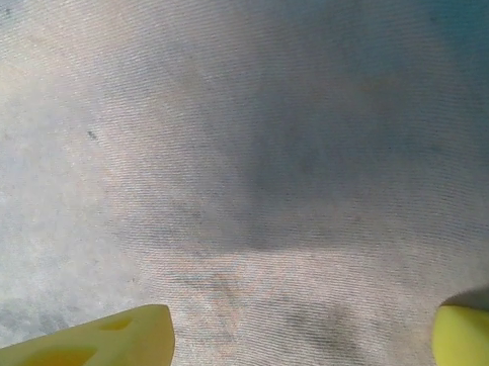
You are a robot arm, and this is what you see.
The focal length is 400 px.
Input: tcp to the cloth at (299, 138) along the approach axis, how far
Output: 1.3 centimeters
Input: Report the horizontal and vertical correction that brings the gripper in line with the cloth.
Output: Left by 0.1 centimeters, then up by 4.1 centimeters
